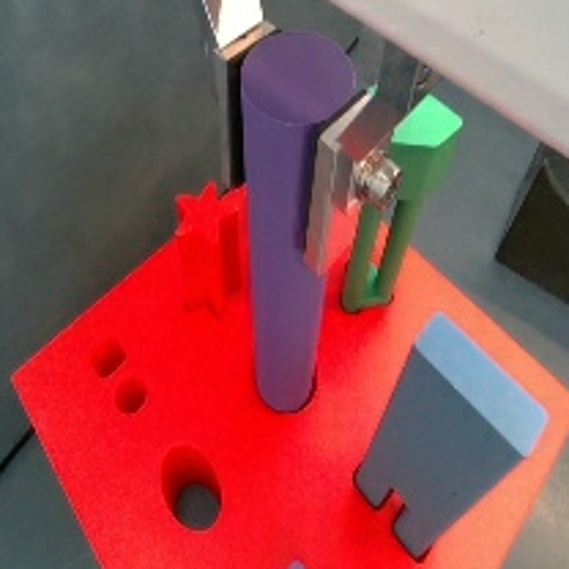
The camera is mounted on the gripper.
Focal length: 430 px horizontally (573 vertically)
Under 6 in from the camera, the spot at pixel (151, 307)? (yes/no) no
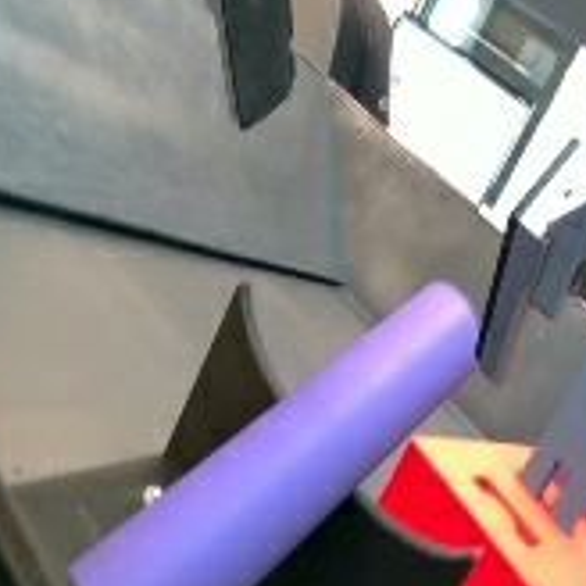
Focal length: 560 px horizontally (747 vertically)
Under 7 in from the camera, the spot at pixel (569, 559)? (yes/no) no
